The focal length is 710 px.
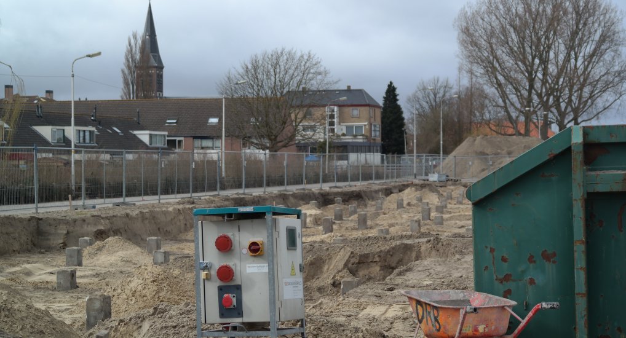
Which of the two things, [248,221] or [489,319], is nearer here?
[489,319]

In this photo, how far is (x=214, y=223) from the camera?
21.4 ft

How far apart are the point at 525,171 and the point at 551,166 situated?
0.68 feet

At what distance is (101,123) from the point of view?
57.1 meters

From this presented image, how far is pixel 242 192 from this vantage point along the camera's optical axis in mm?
30828

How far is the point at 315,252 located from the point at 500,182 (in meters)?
9.59

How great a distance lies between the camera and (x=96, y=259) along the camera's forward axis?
51.1ft

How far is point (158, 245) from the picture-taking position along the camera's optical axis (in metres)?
16.8

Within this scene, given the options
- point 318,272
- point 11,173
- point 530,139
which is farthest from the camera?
point 530,139

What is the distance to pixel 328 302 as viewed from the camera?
35.3 ft

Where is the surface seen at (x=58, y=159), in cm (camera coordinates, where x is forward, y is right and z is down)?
(2044, -729, -27)

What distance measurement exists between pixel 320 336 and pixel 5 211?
13500 millimetres

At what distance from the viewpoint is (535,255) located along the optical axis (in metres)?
5.59

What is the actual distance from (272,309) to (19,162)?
14428 mm

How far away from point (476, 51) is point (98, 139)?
30.6 metres

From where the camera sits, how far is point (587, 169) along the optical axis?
543 cm

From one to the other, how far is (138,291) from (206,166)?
19.0 m

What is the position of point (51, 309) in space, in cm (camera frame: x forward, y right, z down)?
(1028, -377, 202)

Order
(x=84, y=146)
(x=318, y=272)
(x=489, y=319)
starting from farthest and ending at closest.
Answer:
1. (x=84, y=146)
2. (x=318, y=272)
3. (x=489, y=319)

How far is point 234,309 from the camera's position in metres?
6.51

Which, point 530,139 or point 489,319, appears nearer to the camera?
point 489,319

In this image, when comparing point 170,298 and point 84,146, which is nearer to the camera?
point 170,298

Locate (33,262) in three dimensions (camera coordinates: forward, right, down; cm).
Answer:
(1565, -612, 204)
